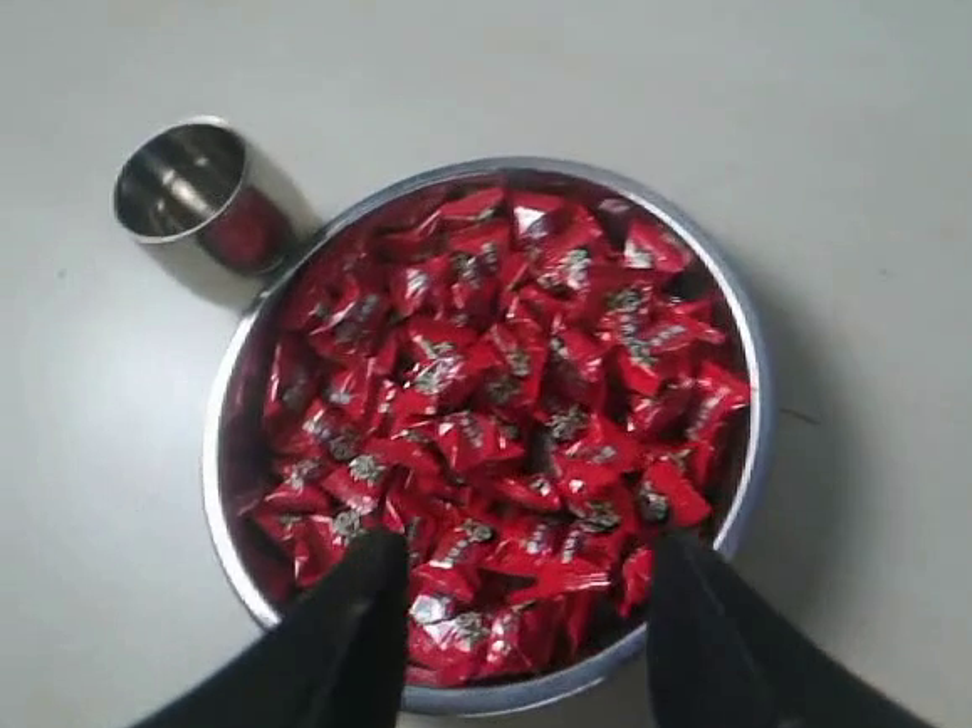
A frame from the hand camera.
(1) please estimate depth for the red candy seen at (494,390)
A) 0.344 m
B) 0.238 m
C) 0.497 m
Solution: A
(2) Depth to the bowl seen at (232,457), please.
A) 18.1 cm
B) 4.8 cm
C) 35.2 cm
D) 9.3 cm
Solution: C
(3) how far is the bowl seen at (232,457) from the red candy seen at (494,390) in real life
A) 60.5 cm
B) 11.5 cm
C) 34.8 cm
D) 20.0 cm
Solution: B
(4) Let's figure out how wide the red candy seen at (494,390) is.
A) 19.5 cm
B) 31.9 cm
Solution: A
